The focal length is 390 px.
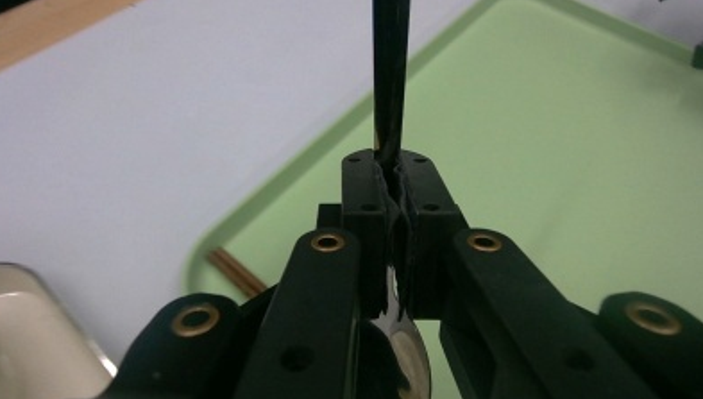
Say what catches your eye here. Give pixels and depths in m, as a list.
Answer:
- slim handle (390, 67): 0.089 m

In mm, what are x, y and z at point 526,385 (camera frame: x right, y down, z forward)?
(23, 25, 51)

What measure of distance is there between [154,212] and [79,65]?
14.8 cm

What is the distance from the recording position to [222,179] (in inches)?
9.29

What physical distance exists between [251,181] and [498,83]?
195 millimetres

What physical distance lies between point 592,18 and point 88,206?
0.404 meters

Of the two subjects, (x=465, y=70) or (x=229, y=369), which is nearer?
(x=229, y=369)

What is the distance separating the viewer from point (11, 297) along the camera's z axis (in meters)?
0.193

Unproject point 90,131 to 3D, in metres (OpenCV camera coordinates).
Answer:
(-0.168, -0.044, 0.252)

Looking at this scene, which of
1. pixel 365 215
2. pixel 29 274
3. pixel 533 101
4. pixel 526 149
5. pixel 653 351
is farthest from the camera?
pixel 533 101

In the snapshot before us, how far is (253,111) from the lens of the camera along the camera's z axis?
0.873ft

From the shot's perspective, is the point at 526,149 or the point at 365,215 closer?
the point at 365,215

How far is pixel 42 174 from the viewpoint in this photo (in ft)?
0.766

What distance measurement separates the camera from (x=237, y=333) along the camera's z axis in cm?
6.1

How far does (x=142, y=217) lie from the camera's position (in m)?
0.221

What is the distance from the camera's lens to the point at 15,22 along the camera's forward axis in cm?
33.6

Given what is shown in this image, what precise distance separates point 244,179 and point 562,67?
25.9 cm

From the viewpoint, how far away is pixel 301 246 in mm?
76
